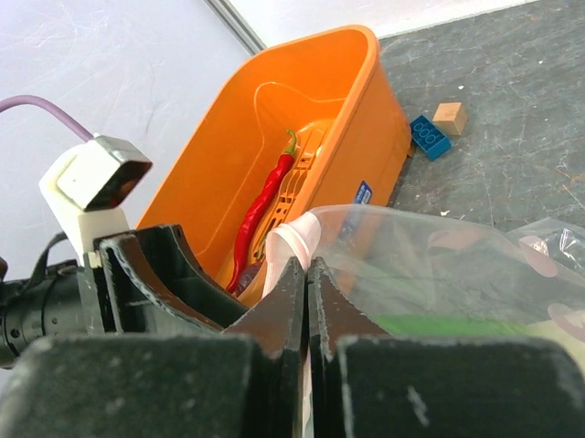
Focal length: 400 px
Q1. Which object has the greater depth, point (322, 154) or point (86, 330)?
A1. Point (322, 154), I'd say.

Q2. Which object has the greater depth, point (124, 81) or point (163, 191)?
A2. Point (124, 81), I'd say.

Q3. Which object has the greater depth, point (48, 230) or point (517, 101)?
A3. Point (48, 230), I'd say.

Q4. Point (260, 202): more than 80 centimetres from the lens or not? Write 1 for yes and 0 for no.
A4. 0

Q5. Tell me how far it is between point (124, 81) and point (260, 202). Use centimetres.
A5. I get 37.6 centimetres.

